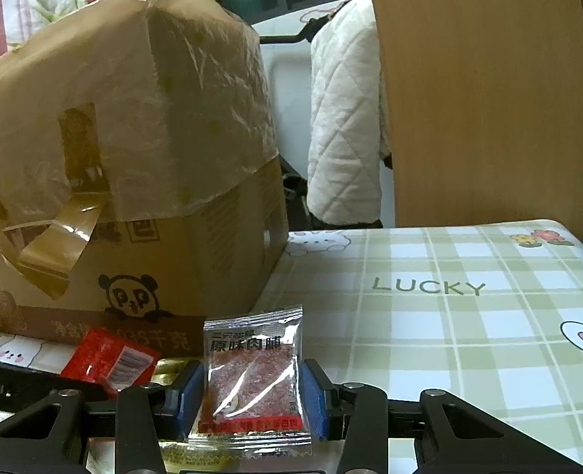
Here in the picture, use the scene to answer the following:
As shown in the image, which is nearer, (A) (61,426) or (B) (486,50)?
(A) (61,426)

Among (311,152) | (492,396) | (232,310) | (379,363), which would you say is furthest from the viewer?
(311,152)

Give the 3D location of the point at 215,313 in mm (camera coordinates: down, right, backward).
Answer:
(48, -48, -229)

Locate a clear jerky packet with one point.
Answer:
[253, 380]

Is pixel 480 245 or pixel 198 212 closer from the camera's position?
pixel 198 212

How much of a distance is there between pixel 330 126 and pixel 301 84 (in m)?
0.715

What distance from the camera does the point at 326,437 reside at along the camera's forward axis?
90mm

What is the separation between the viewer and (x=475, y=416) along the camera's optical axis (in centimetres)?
7.3

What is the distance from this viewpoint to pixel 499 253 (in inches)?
13.26

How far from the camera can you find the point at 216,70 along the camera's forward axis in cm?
23.5

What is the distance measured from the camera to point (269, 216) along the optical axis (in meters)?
0.347

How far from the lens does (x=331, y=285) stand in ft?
1.049

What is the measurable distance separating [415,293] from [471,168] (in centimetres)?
31.1

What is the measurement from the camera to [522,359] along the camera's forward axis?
19.5 cm

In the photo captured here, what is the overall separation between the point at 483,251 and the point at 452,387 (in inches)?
7.95

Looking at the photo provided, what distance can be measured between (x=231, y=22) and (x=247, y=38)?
44mm

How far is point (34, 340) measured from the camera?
0.921 ft

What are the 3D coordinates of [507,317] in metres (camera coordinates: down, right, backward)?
(0.054, 0.161, -0.239)
